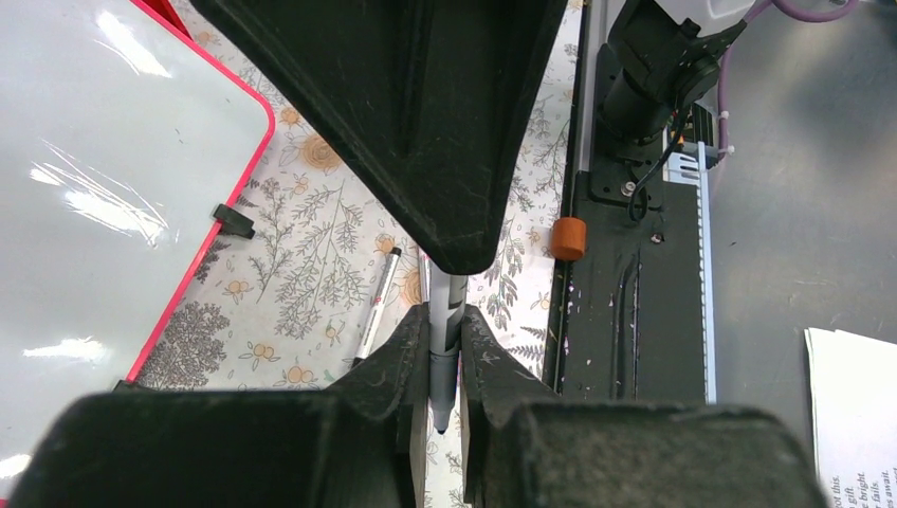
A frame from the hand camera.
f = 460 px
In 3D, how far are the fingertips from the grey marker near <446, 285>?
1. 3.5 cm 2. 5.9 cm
1

